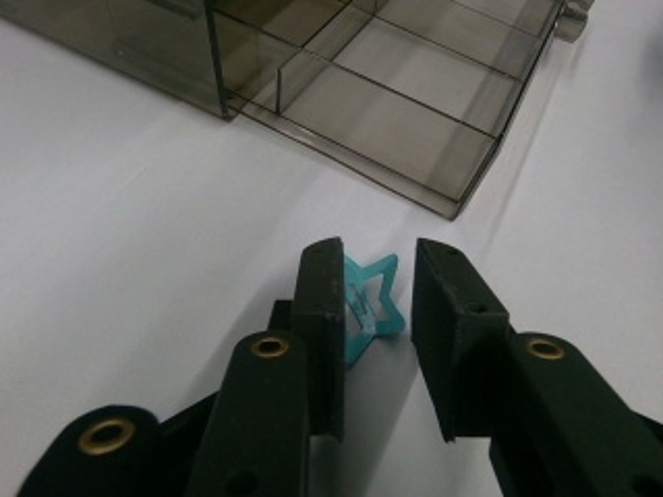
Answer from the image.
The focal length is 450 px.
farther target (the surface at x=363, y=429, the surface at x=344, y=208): The surface at x=344, y=208
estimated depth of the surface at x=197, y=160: 139 millimeters
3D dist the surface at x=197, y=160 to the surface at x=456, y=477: 111 millimeters
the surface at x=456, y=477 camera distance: 99 millimeters
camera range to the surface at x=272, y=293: 118 millimeters
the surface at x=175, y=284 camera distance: 117 millimeters
